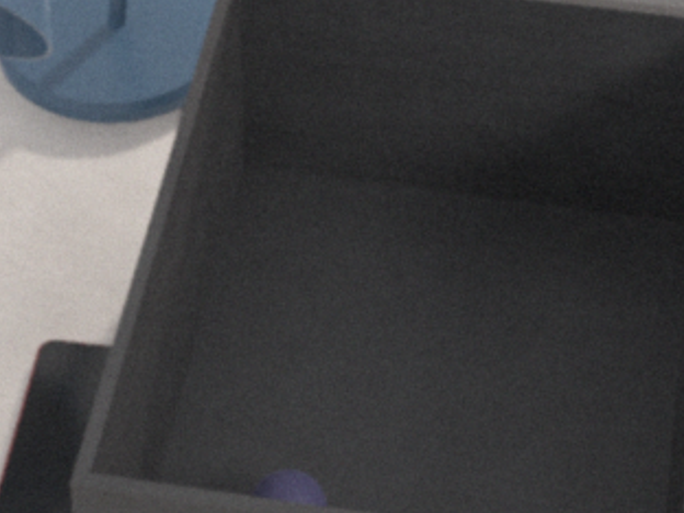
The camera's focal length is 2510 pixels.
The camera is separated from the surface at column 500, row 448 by 1.44 metres.
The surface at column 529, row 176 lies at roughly 1.56 metres from the camera.
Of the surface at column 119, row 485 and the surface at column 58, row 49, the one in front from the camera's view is the surface at column 119, row 485.
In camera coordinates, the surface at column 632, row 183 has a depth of 1.55 metres.
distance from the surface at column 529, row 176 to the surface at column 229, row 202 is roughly 0.19 metres
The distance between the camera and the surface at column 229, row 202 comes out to 1.55 metres.
